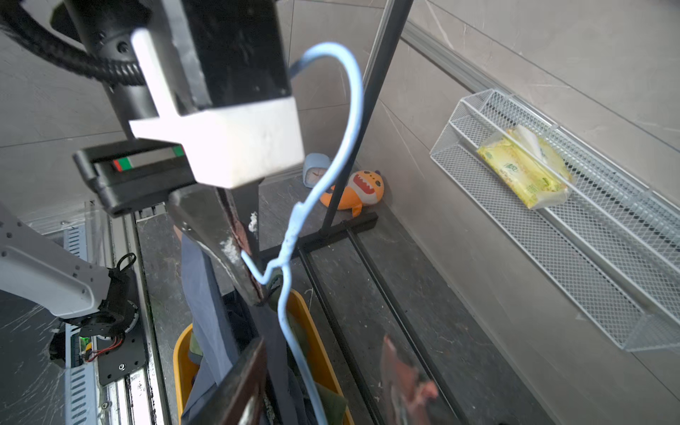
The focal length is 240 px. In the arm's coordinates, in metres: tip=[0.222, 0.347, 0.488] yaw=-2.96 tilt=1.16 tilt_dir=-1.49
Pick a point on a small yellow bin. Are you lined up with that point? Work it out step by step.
Small yellow bin: at (317, 357)
Going straight down, the gripper lands at: (267, 406)
Gap right in the image: about 0.080 m
Gap up in the image: about 0.071 m
Image right, in the arm's axes = (cos(yaw), sin(yaw)) = (cos(-2.96), sin(-2.96)) = (-0.984, -0.181)
Image up, in the arm's axes = (-sin(yaw), cos(yaw)) = (0.181, -0.984)
Move = gap right * image right + gap up * image up = 0.080 * (-0.984, -0.181) + 0.071 * (0.181, -0.984) = (-0.066, -0.084) m
Target = tip + move = (0.222, 0.347) + (-0.066, -0.084) = (0.156, 0.263) m
Length of the move = sqrt((-0.066)^2 + (-0.084)^2) = 0.107 m
Lined up (within 0.02 m)? 0.107 >= 0.02, so no
